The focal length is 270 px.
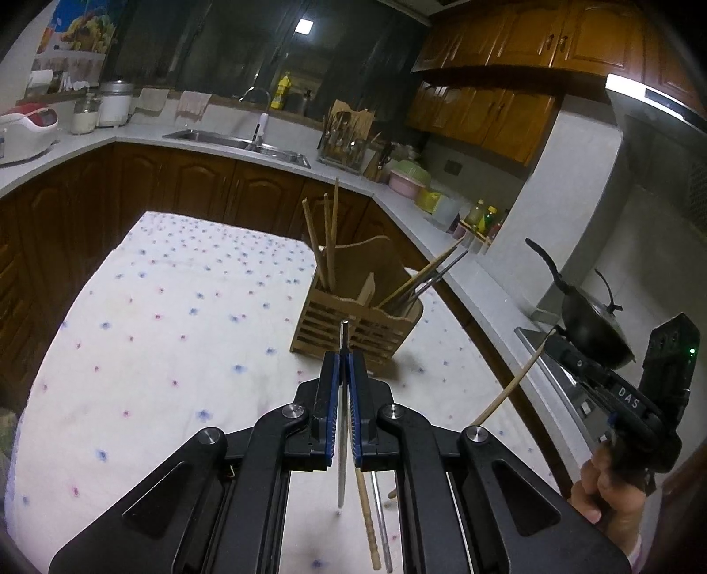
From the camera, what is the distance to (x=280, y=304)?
1.491 ft

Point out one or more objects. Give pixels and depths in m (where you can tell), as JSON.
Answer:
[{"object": "metal chopstick", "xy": [343, 424]}, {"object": "worktop", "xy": [155, 309], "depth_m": 0.328}]

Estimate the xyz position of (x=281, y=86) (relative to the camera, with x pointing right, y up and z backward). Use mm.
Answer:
(-363, 1263, -1317)

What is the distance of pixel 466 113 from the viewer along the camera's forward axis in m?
1.09

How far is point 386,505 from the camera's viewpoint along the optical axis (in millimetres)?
233

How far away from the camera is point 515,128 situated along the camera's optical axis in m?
0.82

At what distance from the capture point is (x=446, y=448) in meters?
0.06

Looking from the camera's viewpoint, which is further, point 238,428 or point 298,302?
point 298,302

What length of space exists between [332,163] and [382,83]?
0.79 meters

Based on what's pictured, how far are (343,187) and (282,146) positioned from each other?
62.3 centimetres

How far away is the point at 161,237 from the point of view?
18.25 inches

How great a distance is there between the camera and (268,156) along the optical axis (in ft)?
3.91

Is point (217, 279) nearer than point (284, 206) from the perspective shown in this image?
Yes

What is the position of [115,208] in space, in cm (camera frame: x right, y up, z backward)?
(-120.9, 43.8, -104.1)

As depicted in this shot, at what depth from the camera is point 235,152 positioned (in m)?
1.09

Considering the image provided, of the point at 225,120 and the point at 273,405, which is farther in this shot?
the point at 225,120

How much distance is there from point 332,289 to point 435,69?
1.71 metres

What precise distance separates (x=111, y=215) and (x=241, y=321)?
136.5 centimetres
